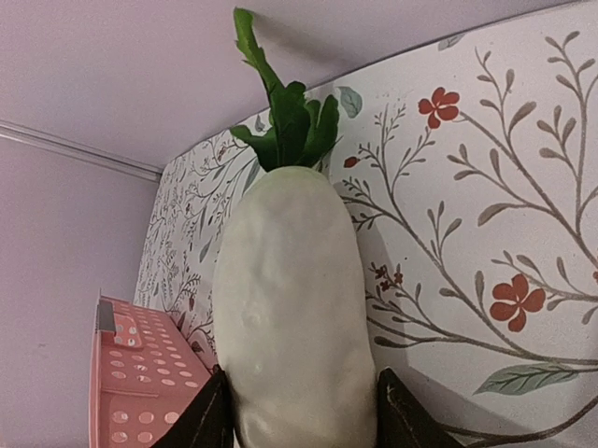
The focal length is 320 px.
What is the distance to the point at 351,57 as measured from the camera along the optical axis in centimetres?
16.8

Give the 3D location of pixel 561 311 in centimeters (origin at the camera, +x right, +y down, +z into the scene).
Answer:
(6.7, 2.3, 6.1)

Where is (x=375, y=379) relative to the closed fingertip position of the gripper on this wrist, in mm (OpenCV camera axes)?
(20, -8, -11)

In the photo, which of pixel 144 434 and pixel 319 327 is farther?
pixel 144 434

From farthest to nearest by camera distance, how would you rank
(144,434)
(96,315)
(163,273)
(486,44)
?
1. (163,273)
2. (96,315)
3. (144,434)
4. (486,44)

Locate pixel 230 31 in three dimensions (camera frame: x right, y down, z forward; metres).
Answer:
(-0.043, -0.117, 0.168)

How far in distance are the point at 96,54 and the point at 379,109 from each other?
237 millimetres

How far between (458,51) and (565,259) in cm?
8.9

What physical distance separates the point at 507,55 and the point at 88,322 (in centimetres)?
78.3

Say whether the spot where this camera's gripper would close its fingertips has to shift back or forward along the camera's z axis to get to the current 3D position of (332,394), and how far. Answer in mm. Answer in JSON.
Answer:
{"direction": "back", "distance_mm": 20}

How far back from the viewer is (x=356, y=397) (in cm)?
7.5

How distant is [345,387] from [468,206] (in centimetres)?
6.6

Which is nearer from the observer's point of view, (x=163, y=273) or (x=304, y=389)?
(x=304, y=389)

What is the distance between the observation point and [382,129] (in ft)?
0.433

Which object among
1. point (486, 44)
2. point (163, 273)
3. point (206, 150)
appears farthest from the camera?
point (163, 273)

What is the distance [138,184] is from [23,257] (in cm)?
31.2

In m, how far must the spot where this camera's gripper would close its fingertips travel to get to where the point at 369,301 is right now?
0.040

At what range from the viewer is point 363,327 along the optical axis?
3.48 inches

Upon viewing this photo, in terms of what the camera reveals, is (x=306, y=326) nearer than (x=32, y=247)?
Yes

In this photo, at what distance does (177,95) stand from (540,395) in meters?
0.326

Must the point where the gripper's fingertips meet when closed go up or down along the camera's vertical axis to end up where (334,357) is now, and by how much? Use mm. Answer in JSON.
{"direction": "up", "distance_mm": 17}

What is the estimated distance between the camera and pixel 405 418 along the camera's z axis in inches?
2.50

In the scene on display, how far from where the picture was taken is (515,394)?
64 millimetres

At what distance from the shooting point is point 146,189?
651mm

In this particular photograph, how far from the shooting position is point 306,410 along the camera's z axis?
71mm

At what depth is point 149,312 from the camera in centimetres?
29.6

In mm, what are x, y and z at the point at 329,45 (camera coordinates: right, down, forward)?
(17, -102, 164)
